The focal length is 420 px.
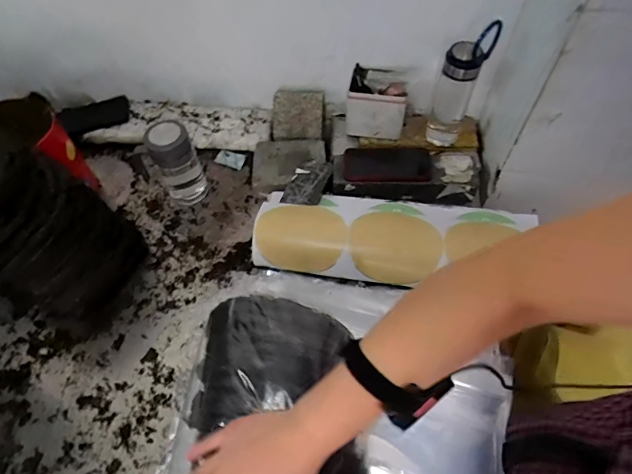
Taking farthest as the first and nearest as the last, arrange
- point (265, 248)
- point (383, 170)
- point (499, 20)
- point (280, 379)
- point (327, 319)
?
point (383, 170)
point (265, 248)
point (499, 20)
point (327, 319)
point (280, 379)

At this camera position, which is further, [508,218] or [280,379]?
[508,218]

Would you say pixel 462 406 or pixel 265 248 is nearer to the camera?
pixel 462 406

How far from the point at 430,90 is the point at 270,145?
0.384 metres

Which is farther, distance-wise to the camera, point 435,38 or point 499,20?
point 435,38

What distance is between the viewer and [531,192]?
0.835 m

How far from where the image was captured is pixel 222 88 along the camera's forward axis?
3.028ft

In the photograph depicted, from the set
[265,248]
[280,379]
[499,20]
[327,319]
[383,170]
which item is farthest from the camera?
[383,170]

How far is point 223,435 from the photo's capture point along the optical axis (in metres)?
0.413

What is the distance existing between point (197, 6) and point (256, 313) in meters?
0.604

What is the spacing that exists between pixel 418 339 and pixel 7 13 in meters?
1.007

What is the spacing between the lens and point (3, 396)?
66.2 centimetres

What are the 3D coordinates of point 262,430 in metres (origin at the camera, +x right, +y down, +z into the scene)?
(-0.049, 0.179, 0.391)

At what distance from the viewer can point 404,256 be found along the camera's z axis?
72.7cm

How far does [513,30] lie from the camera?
631mm

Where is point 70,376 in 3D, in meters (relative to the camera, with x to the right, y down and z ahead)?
(-0.391, 0.222, 0.675)

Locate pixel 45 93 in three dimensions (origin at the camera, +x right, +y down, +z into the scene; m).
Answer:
(-0.624, -0.331, 0.977)

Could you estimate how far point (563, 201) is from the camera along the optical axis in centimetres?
84.4

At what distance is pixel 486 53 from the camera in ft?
2.307

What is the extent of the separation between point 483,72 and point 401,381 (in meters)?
0.712

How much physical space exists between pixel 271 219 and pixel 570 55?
19.92 inches

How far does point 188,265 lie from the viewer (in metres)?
0.787

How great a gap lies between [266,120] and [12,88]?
0.600m
